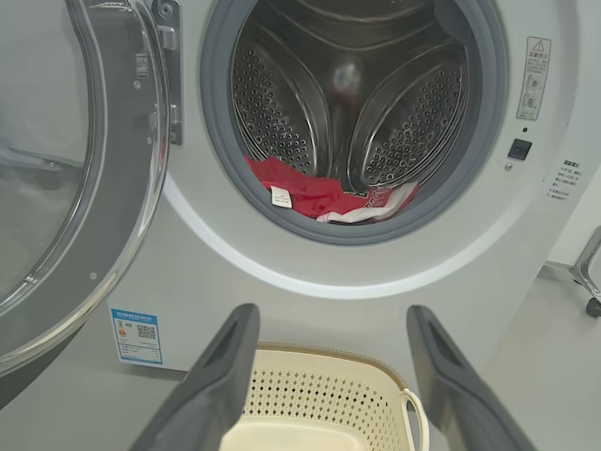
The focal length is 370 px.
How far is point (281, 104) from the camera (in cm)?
60.7
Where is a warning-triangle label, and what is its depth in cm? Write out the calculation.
Pixel: (532, 78)
Endpoints: (528, 119), (540, 38)
Size in the image = sqrt((540 - 528)^2 + (119 - 38)^2) = 82 px
Real size ≈ 7.4 cm
Distance = focal length * real size / size in the image = 370 * 7.4 / 82 = 33.4 cm
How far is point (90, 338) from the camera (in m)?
0.570
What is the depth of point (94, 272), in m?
0.264
